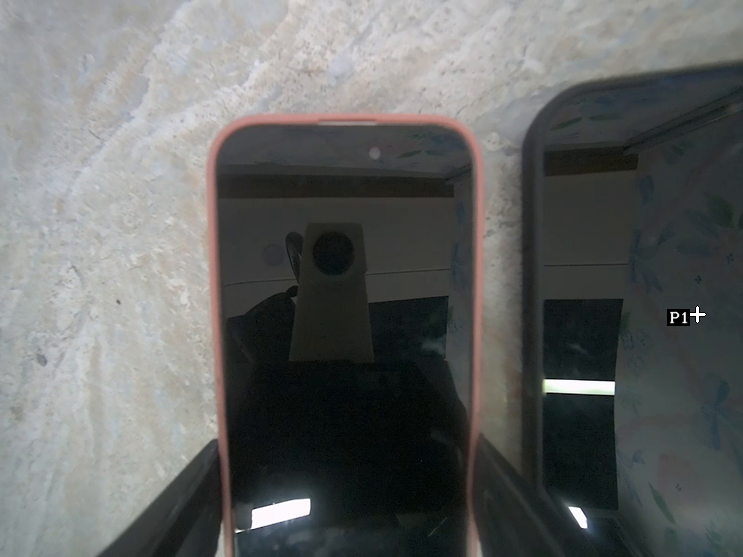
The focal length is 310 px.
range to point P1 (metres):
0.079
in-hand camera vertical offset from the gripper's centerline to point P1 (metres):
up by 0.045
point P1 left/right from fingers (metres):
right by 0.089
